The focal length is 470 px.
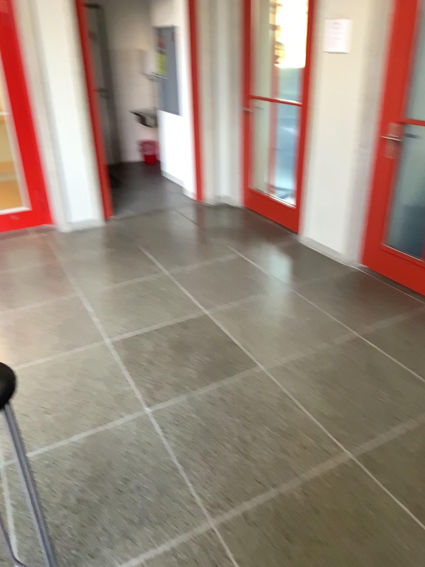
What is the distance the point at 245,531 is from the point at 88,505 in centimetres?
62

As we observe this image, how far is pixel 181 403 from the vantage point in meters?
2.37

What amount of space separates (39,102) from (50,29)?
1.94ft

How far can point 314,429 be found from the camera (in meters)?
2.19

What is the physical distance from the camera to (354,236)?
360 centimetres

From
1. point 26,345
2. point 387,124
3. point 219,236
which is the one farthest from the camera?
point 219,236

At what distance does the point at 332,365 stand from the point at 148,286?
150 cm

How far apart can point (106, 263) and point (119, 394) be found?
64.8 inches

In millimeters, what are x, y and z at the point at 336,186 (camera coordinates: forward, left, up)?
(3664, -954, 742)

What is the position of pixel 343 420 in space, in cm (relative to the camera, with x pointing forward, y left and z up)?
(223, -61, -66)

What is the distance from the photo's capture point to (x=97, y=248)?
416 centimetres

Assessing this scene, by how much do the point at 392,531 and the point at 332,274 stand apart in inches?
83.4

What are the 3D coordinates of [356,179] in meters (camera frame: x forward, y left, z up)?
(3.44, -1.04, 0.75)

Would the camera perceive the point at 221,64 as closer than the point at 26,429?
No

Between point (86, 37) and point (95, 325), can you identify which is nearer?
point (95, 325)

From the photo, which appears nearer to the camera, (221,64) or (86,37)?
(86,37)

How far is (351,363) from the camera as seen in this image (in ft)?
8.62

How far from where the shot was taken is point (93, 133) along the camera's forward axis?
438 cm

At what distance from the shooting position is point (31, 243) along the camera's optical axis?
4305 millimetres

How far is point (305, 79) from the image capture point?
12.5ft

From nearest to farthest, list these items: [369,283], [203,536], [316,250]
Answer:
[203,536] → [369,283] → [316,250]

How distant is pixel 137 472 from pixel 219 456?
0.36m

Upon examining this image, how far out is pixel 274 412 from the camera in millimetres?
2303
